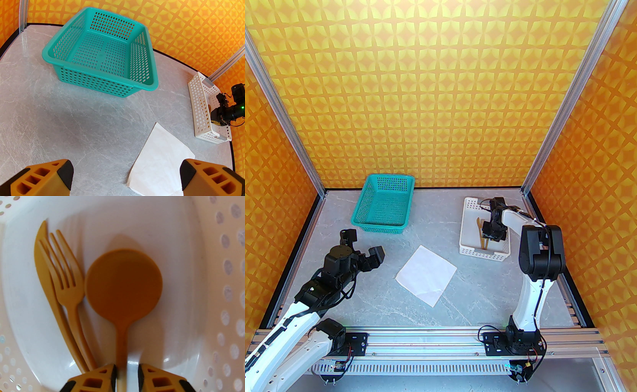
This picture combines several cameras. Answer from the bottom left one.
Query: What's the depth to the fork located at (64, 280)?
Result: 77 millimeters.
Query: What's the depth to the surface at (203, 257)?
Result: 70 millimeters.
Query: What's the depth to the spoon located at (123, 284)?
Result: 69 millimeters.
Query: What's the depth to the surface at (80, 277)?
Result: 77 millimeters.
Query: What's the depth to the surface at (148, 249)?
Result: 72 millimeters.
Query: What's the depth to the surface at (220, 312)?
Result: 65 millimeters.
